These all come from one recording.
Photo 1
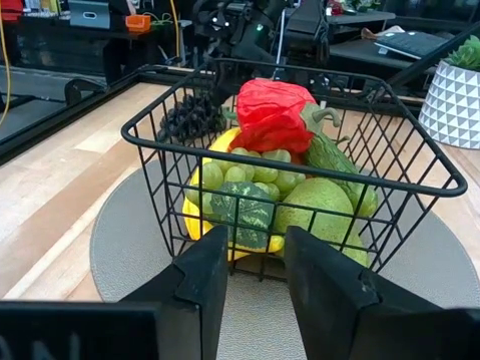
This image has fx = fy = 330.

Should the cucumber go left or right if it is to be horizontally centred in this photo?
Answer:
Left
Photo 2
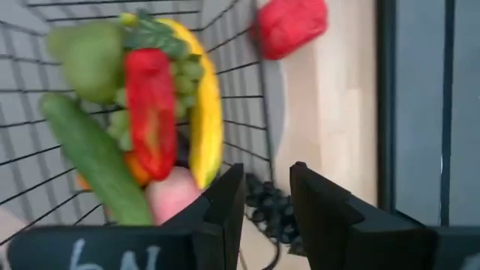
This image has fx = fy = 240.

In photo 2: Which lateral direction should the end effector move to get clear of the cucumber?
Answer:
Right
